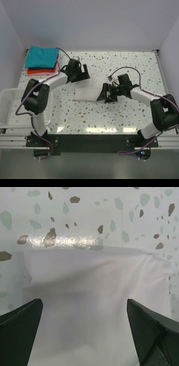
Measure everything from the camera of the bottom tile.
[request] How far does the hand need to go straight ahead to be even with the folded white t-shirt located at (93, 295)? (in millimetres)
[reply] About 47 millimetres.
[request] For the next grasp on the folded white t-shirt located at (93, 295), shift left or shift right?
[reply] Right.
